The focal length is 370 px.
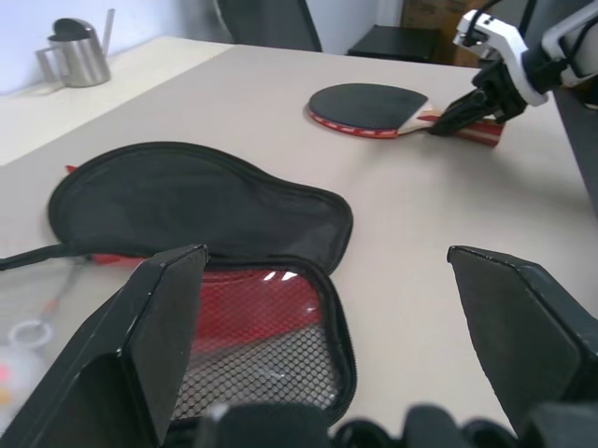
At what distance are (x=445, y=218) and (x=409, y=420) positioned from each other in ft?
0.998

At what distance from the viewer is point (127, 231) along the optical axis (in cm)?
32.2

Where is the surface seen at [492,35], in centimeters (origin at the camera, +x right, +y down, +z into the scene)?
(19.3, -19.2, 36.7)

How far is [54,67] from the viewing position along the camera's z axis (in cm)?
65.3

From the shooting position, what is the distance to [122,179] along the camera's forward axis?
38.8cm

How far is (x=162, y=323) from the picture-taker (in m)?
0.070

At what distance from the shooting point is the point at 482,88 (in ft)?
1.316

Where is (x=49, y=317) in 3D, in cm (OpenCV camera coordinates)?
(-17.7, 6.5, 25.9)

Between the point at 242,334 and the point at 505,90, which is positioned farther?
the point at 505,90

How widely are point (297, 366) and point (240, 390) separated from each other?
1.38 inches

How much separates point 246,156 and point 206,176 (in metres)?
0.068

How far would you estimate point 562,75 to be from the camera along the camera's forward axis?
34.8cm

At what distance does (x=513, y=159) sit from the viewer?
41.0 centimetres

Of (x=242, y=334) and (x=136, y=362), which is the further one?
(x=242, y=334)

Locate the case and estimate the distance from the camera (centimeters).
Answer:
[196,202], 35.9 centimeters

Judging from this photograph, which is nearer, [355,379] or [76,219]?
[355,379]

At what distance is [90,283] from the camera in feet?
0.939

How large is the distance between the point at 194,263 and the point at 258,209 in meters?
0.255
